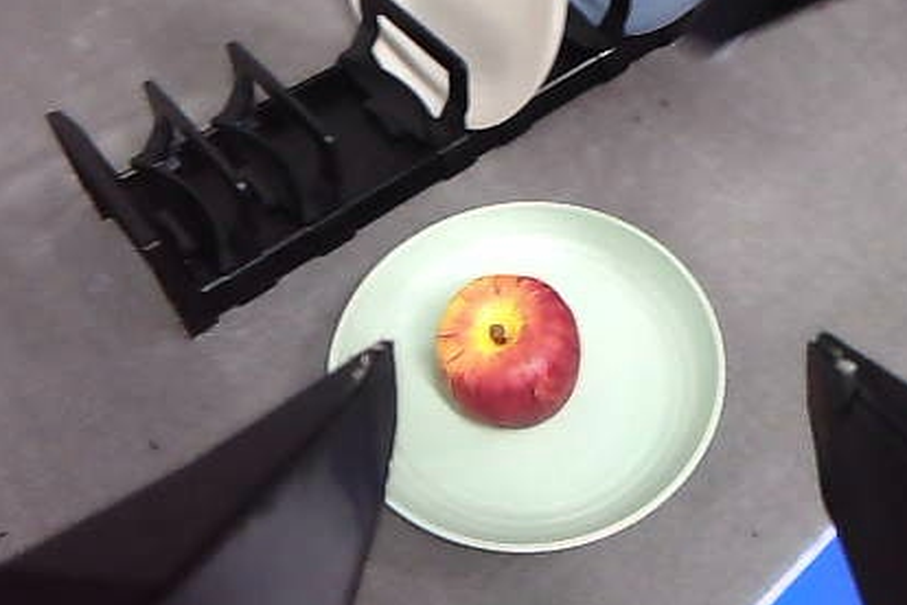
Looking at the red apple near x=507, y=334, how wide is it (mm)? About 70 millimeters, judging by the image.
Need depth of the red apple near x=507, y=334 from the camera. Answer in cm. Estimated at 48.0 centimeters.
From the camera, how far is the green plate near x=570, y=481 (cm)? The depth is 49.0 centimeters.
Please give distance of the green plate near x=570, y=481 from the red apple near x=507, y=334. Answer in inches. Roughly 3.2 inches.
